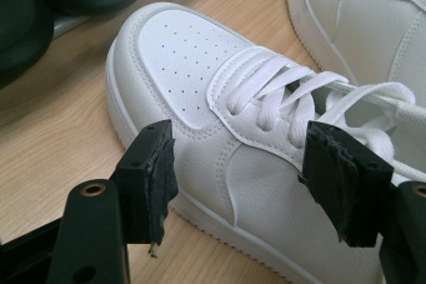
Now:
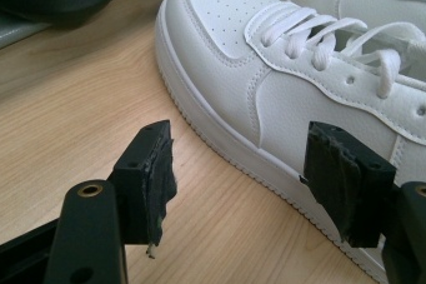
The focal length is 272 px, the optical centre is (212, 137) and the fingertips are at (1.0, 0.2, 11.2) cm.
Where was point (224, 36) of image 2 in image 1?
[183, 100]
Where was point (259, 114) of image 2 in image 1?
[231, 194]
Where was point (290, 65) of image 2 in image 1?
[263, 139]
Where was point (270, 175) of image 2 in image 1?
[249, 248]
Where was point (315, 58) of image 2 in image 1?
[292, 132]
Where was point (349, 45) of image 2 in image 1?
[329, 109]
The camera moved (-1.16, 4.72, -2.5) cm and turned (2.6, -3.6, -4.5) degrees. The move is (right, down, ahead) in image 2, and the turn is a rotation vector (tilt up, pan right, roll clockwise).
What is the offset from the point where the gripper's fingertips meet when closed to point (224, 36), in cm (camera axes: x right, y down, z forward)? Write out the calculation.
Match in image 1: (183, 100)
Lens distortion: small
Without the rotation = (183, 100) rotated by (-2.6, 3.6, 4.5) degrees = (203, 111)
Shift in y = 111 - 36 = 75 px
Pixels from centre = 111 - 137 = -26 px
Depth = (focal length * move down - pixels from centre * move ahead) / shift = (272 * 4.72 - (-26) * (-2.5)) / 75 = (1283.84 - 65) / 75 = 1218.84 / 75 = 16.3 cm
Right of the camera = (x - centre x) * depth / focal length = (224 - 212) * 16.3 / 272 = 0.7 cm
Down from the camera = (y - centre y) * depth / focal length = (36 - 137) * 16.3 / 272 = -6.1 cm
Offset = (right, down, depth) - fingertips = (0.7, -6.1, 16.3) - (1.0, 0.2, 11.2) = (-0.3, -6.3, 5.1) cm
Is that point where the fingertips would close? no
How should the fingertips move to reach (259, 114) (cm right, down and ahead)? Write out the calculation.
Match in image 1: (231, 194)
Lens distortion: small
Without the rotation = (231, 194) rotated by (-2.6, 3.6, 4.5) degrees = (243, 209)
Shift in y = 209 - 114 = 95 px
Pixels from centre = 209 - 137 = 72 px
Depth = (focal length * move down - pixels from centre * move ahead) / shift = (272 * 4.72 - 72 * (-2.5)) / 95 = (1283.84 - (-180)) / 95 = 1463.84 / 95 = 15.4 cm
Right of the camera = (x - centre x) * depth / focal length = (259 - 212) * 15.4 / 272 = 2.7 cm
Down from the camera = (y - centre y) * depth / focal length = (114 - 137) * 15.4 / 272 = -1.3 cm
Offset = (right, down, depth) - fingertips = (2.7, -1.3, 15.4) - (1.0, 0.2, 11.2) = (1.7, -1.5, 4.2) cm
Is that point where the fingertips would close? no
